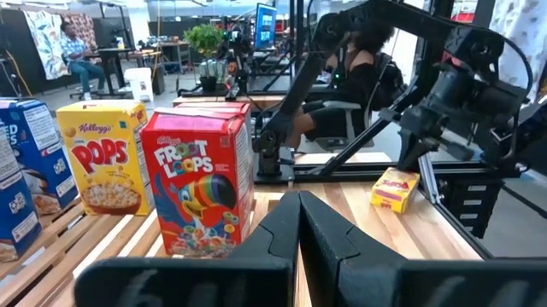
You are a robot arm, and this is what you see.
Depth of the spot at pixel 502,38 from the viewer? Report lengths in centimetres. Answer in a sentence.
It's about 44.5 centimetres away.
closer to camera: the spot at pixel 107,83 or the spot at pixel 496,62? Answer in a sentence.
The spot at pixel 496,62 is closer to the camera.
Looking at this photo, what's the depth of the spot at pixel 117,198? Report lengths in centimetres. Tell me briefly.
Somewhere near 30.2 centimetres.
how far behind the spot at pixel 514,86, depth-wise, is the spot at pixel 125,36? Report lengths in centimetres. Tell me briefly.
421.5 centimetres, approximately.
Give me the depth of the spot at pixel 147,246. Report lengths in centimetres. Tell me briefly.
Roughly 26.5 centimetres.
